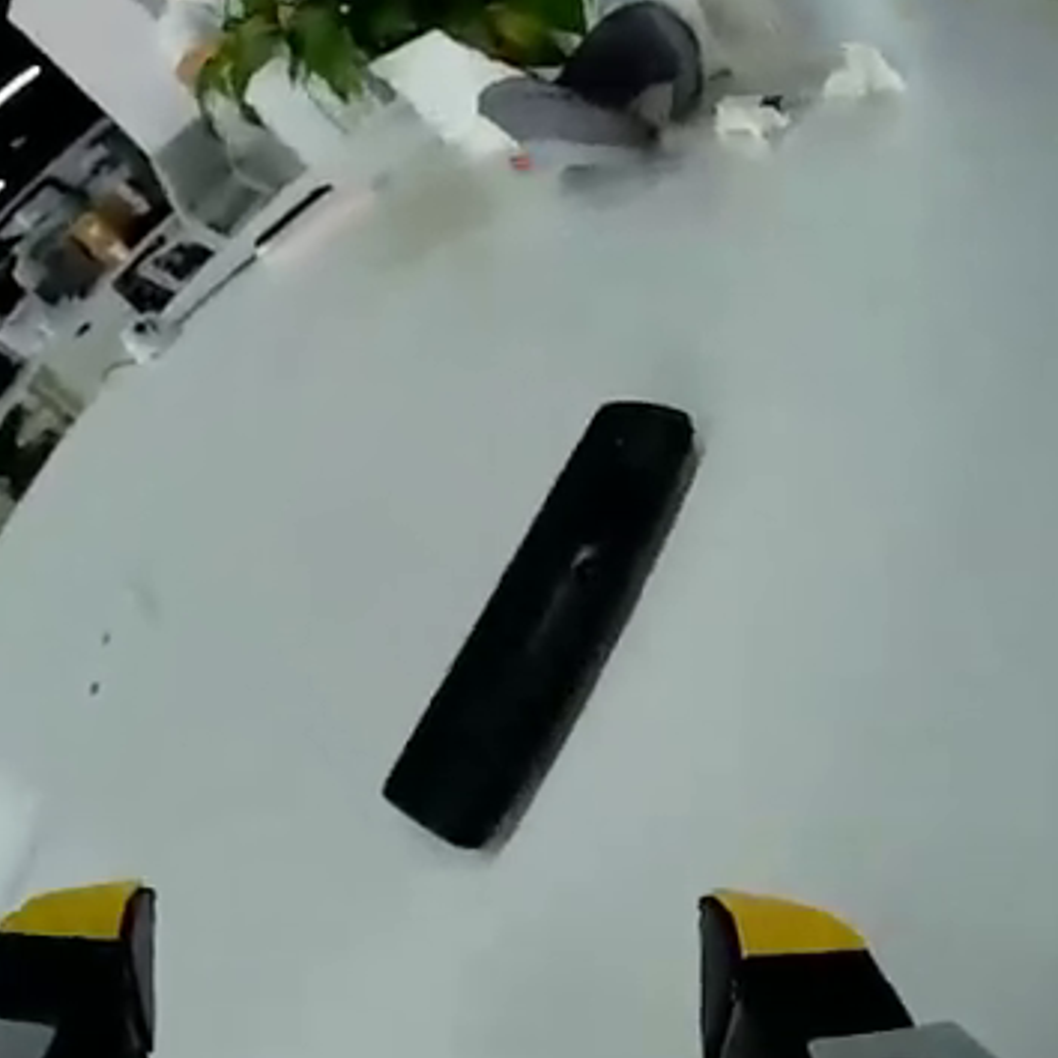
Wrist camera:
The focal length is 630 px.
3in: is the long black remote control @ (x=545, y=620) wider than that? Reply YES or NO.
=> NO.
